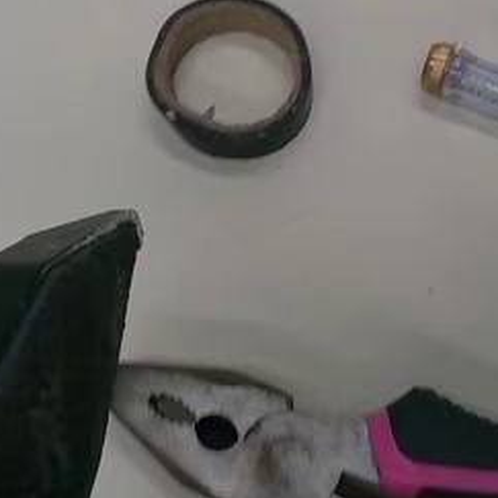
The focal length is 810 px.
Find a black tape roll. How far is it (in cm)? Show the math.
Position in the image: (220, 13)
Opposite edges: (146, 76), (310, 76)
Size in the image = 310 - 146 = 164 px
True size ≈ 4.0 cm
Distance = focal length × true size / size in the image = 810 × 4.0 / 164 = 19.8 cm
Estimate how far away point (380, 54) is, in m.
0.21
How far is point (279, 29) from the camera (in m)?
0.21
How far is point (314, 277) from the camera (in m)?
0.19
